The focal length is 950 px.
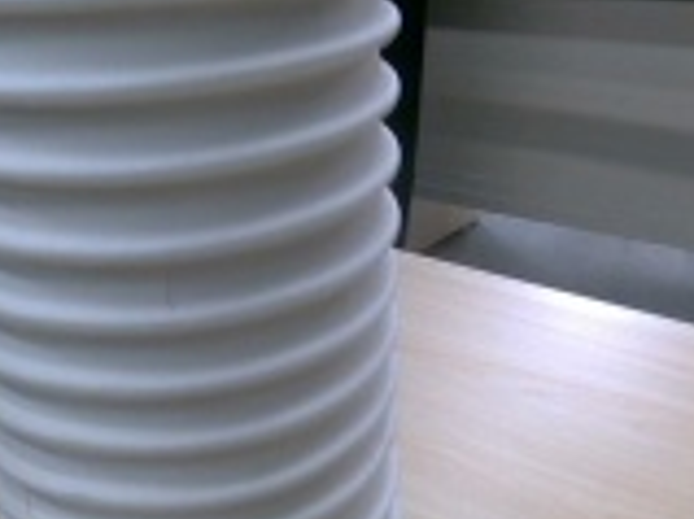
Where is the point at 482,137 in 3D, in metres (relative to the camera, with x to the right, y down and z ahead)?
(0.249, -0.226, 1.845)

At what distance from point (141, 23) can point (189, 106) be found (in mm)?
13

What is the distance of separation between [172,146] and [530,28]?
1.666 m

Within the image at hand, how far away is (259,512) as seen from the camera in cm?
16.5

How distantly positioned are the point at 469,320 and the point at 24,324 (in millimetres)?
394

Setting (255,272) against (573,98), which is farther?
(573,98)

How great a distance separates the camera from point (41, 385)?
0.498 feet

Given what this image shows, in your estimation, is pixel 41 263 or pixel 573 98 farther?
pixel 573 98

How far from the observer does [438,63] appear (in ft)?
6.063

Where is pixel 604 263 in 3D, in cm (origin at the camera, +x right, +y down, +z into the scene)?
(56.1, 1.4, 216.1)

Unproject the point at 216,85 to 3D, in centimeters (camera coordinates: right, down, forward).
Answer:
(-1.9, -2.4, 13.3)

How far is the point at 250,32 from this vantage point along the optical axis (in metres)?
0.135

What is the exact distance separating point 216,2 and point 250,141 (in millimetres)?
20

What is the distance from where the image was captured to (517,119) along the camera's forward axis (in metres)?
1.794

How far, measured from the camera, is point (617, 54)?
5.400 ft

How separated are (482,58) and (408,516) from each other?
151.4 centimetres

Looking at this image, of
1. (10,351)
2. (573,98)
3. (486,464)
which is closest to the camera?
(10,351)

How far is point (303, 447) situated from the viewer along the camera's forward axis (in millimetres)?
166

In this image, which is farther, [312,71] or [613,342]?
[613,342]

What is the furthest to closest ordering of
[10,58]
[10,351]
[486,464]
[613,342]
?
[613,342] → [486,464] → [10,351] → [10,58]

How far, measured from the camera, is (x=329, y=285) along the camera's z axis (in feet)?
0.508

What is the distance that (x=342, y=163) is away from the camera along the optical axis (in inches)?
6.01

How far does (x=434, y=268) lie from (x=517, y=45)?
1.241 m
